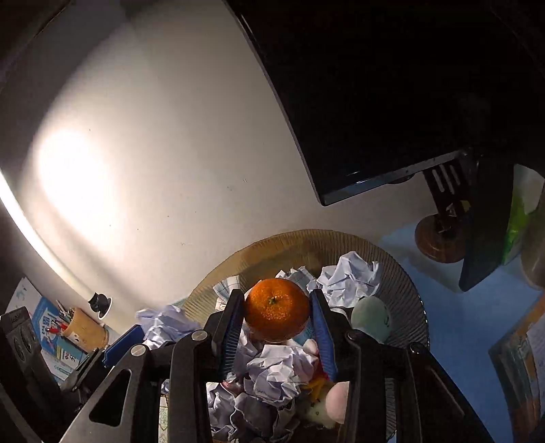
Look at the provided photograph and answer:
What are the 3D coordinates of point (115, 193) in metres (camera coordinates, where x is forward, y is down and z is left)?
(0.206, -0.062, 0.203)

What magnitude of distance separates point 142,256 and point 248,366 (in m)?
0.231

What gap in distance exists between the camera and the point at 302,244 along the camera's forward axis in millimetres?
257

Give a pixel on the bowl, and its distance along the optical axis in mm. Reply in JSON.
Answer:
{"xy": [307, 242], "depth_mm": 252}

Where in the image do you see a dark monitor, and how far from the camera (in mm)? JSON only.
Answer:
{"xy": [375, 102], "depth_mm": 84}

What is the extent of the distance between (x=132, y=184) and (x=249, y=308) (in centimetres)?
21.1

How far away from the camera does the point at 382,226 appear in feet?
0.906

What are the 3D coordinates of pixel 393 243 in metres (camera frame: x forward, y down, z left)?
(0.270, 0.004, -0.171)

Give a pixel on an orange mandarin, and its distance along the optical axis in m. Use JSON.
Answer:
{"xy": [277, 308], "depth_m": 0.111}

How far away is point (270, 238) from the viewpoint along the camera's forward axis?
10.64 inches

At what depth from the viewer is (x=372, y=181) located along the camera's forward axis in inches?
4.55

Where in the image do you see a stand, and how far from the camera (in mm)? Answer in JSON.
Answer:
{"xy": [439, 235], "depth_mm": 228}

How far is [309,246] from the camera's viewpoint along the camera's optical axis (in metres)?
0.252

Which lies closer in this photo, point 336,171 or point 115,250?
point 336,171

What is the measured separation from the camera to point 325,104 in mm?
87

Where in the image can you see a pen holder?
(82, 329)

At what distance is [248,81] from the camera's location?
157 millimetres

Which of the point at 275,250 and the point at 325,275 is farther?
the point at 275,250

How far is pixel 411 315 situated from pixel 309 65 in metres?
0.182

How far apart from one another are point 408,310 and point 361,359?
110 millimetres

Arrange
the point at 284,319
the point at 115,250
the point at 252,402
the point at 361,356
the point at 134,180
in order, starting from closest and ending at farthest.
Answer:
the point at 361,356, the point at 284,319, the point at 252,402, the point at 134,180, the point at 115,250

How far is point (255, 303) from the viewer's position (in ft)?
0.378
